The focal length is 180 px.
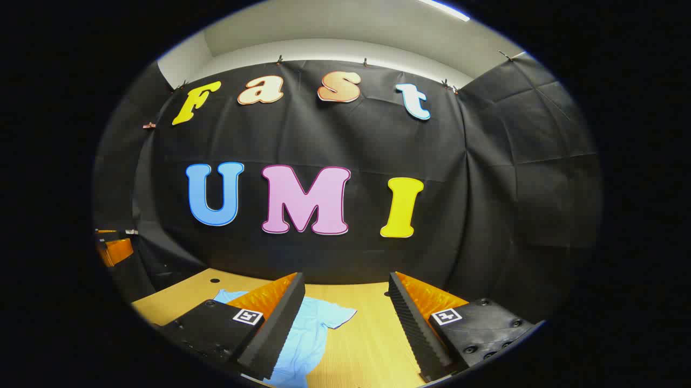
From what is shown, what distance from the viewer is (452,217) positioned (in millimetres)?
770

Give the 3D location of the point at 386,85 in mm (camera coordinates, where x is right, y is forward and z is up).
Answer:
(228, 772, 733)

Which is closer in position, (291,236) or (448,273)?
(291,236)

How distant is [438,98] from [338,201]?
98.4cm

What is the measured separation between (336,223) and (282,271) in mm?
385

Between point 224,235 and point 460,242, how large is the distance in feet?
3.94

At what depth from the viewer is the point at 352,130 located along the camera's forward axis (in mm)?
720

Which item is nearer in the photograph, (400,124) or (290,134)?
(290,134)

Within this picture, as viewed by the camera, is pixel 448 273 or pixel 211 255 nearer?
pixel 211 255

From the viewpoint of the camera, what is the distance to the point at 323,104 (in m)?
0.71

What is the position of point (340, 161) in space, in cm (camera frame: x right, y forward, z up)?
(-2.5, 71.5, 17.5)

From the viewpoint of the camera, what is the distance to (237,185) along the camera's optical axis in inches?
25.18

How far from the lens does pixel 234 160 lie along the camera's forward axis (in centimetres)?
63.5

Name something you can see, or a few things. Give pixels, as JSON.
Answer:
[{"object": "table", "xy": [372, 345]}]

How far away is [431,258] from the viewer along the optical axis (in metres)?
0.77

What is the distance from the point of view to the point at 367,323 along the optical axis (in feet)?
1.41

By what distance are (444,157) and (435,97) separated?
0.50m

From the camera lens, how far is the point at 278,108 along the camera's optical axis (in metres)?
0.67
